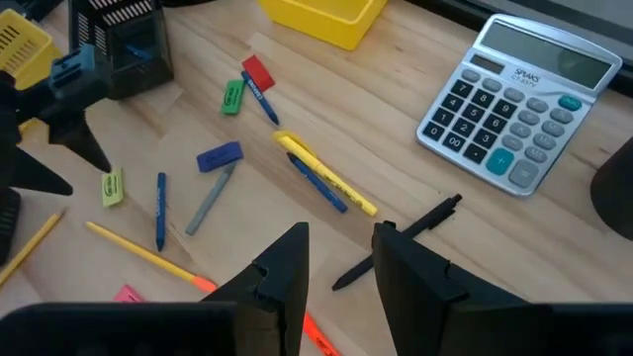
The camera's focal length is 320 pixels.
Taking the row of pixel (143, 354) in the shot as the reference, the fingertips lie above it.
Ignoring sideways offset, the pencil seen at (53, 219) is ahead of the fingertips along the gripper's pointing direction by 23.0 cm.
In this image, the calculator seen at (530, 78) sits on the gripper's right.
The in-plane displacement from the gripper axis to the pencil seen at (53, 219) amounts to 30.9 cm to the left and 11.4 cm down.
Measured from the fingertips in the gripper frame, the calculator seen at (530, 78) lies 19.4 cm to the right, 4.0 cm up and 22.1 cm forward.
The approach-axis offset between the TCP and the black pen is 17.1 cm.
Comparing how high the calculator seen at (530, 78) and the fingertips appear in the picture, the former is higher.
